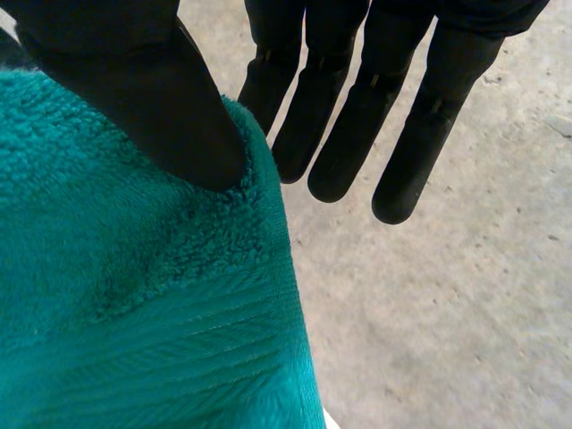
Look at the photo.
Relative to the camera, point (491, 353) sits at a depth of 511 mm.
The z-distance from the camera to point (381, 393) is 564 mm.
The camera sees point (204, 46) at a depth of 745 mm.
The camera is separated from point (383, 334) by 568 mm.
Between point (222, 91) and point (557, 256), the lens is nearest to point (557, 256).
